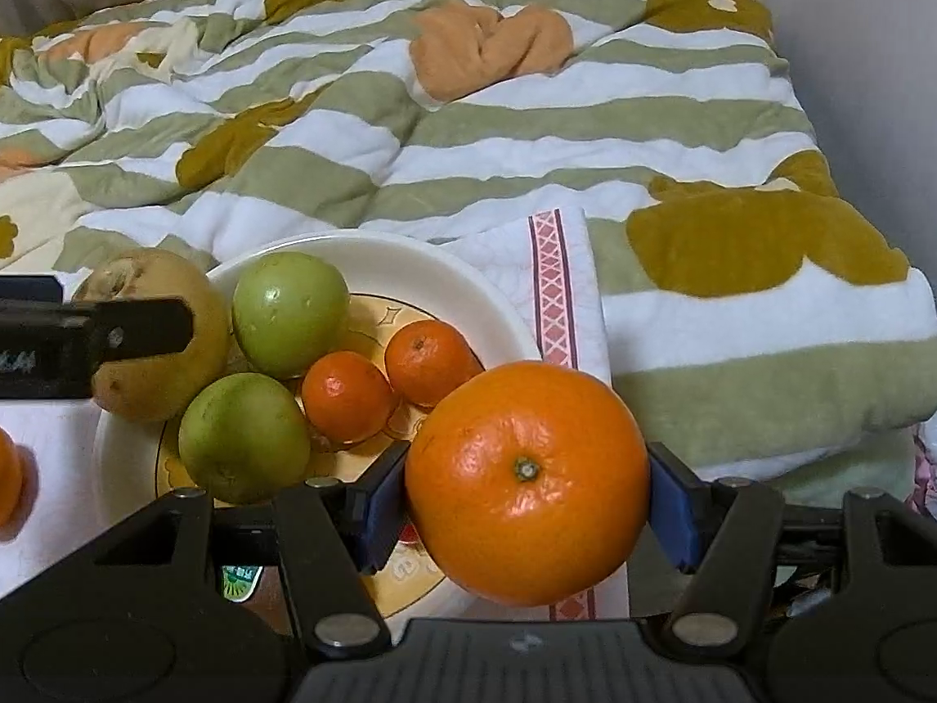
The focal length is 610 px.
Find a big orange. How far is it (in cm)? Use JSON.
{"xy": [526, 471], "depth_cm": 11.3}
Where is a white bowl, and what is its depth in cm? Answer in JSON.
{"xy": [413, 272], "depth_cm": 28.5}
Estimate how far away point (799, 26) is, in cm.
93.0
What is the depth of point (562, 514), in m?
0.110
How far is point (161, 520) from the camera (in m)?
0.079
